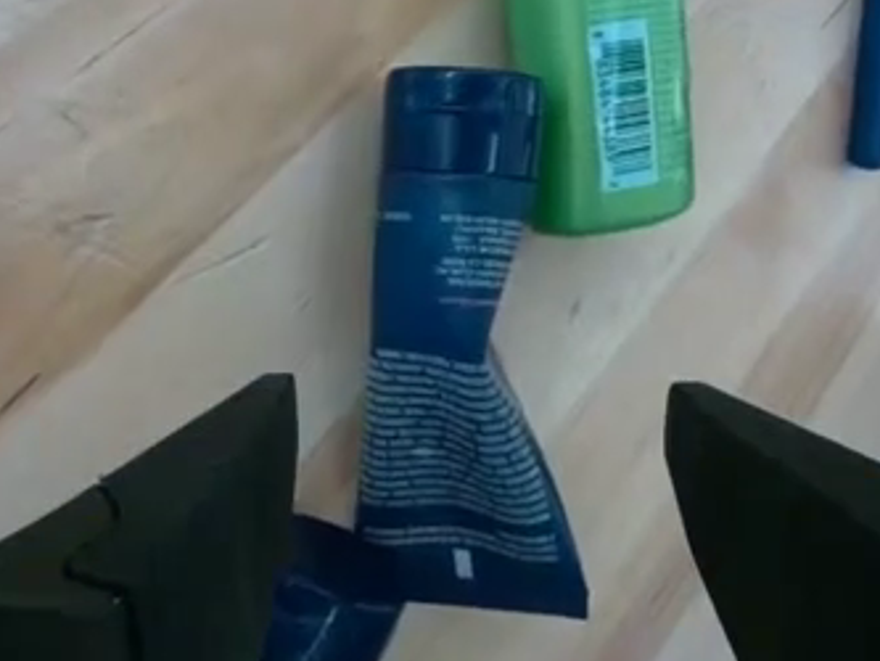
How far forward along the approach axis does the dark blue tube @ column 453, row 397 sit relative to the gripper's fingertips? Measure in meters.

~0.033 metres

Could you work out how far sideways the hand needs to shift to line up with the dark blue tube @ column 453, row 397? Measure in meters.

Left 0.002 metres

